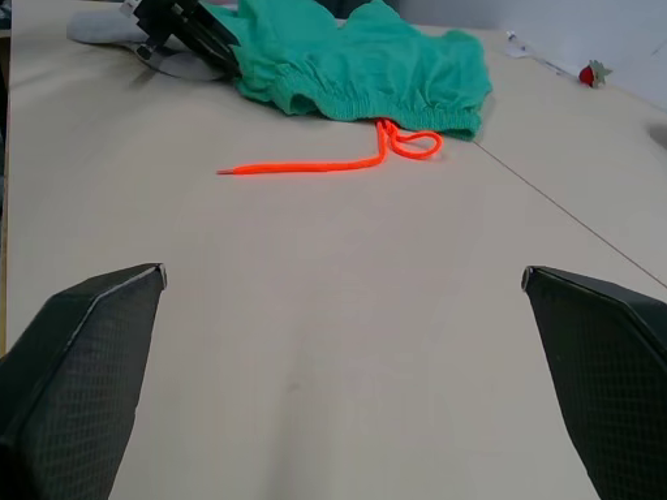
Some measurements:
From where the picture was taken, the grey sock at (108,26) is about 49.3 centimetres away.
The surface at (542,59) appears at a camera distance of 79.3 centimetres.
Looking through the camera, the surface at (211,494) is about 17.7 centimetres away.
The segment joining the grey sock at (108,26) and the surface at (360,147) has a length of 28.9 centimetres.
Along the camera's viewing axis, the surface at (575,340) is 8.5 centimetres out.
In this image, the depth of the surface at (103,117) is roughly 39.0 centimetres.
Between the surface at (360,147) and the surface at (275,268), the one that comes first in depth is the surface at (275,268).
